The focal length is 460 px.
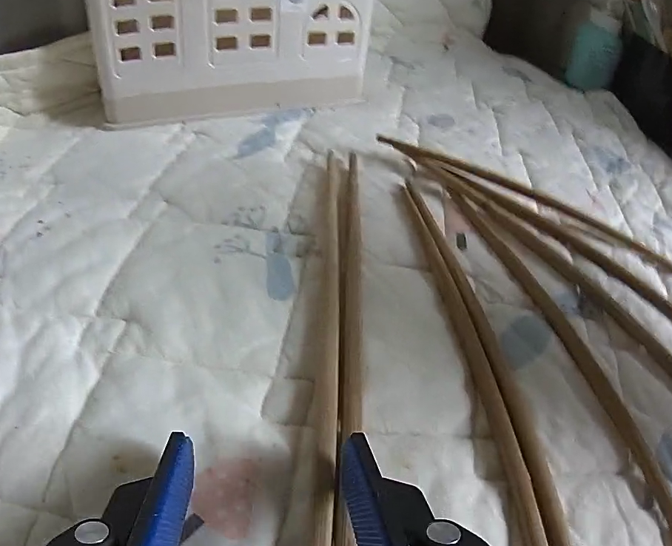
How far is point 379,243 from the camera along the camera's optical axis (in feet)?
0.69

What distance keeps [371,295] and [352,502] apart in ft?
0.32

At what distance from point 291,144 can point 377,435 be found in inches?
7.40

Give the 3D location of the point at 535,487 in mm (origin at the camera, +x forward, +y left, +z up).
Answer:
(133, -71, -69)

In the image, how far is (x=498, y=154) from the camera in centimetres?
30.0

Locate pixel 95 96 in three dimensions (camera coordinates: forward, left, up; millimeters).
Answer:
(299, 178, 143)

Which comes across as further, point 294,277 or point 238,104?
point 238,104

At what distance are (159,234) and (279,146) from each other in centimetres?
10.1

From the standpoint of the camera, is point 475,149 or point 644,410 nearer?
point 644,410

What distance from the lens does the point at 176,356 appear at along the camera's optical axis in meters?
0.15

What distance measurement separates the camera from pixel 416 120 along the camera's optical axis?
0.32 m

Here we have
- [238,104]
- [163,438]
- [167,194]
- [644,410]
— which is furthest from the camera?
[238,104]

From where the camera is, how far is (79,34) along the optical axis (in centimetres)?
25.7

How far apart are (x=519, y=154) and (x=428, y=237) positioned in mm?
149

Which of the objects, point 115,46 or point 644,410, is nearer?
point 644,410

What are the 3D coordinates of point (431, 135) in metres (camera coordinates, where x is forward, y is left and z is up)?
(0.305, -0.068, 0.096)

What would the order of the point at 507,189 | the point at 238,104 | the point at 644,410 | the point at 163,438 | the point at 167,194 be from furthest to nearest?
the point at 238,104, the point at 507,189, the point at 167,194, the point at 644,410, the point at 163,438

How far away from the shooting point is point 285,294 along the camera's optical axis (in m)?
0.18

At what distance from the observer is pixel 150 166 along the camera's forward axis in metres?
0.24

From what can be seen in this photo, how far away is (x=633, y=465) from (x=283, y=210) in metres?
0.20

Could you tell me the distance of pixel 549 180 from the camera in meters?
0.29

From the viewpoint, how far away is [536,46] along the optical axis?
609mm

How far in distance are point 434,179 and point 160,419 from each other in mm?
198
